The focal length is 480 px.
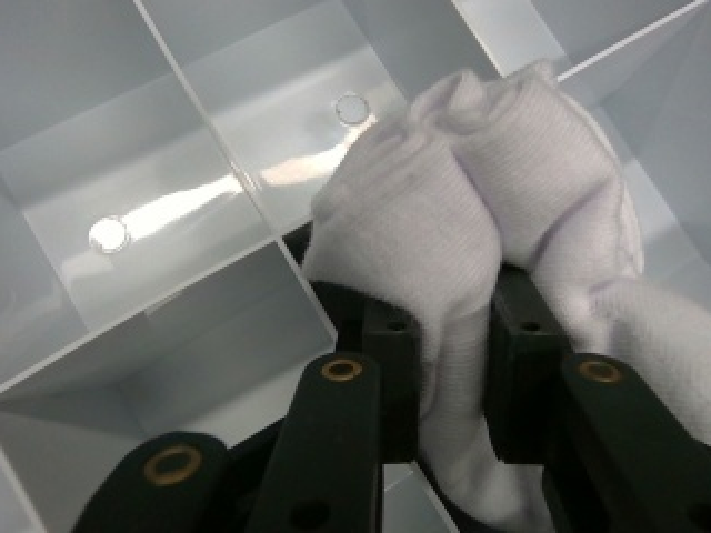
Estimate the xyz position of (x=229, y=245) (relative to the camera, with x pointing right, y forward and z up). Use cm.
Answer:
(-6.2, 24.6, 1.0)

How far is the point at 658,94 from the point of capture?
0.24 meters

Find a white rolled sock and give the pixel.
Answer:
[481, 209]

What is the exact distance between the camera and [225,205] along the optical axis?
24.9 cm

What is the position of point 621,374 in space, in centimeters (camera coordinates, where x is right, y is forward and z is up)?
(3.9, 6.7, -1.6)

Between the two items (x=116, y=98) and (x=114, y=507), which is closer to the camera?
(x=114, y=507)

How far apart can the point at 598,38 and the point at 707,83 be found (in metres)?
0.06

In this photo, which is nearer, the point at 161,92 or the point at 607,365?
the point at 607,365

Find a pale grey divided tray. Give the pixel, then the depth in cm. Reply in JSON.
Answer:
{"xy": [181, 143], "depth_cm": 25.2}

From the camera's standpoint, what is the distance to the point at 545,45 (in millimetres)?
276

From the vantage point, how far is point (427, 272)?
85 mm

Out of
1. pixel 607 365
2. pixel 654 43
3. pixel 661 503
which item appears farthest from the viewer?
pixel 654 43

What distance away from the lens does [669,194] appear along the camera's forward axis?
259mm

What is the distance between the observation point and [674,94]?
0.23 m

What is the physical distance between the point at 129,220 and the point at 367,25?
0.521ft

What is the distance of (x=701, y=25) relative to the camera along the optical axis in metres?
0.21

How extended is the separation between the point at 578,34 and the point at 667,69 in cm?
5.8

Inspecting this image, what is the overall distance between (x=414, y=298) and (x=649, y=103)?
0.23m

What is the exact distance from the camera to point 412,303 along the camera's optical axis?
3.40 inches
